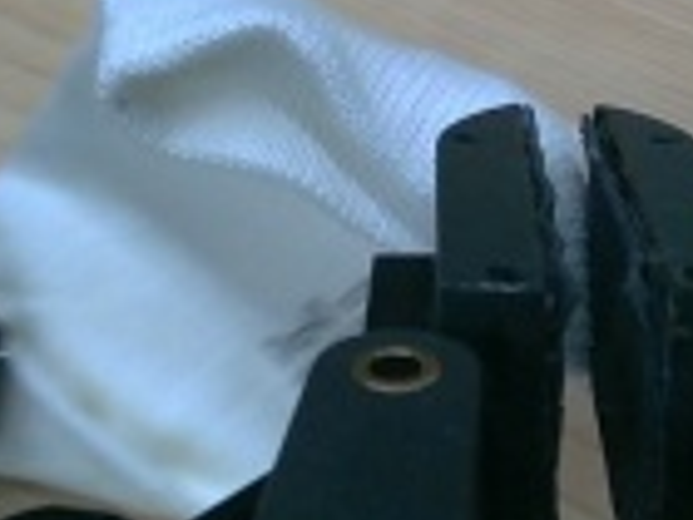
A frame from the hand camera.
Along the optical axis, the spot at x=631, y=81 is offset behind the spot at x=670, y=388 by 12.7 centimetres.
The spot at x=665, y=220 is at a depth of 7.7 centimetres.
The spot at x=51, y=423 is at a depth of 19.1 centimetres.
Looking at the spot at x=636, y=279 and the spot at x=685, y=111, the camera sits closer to the spot at x=636, y=279.
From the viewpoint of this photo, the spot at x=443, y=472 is 6.0 centimetres away.
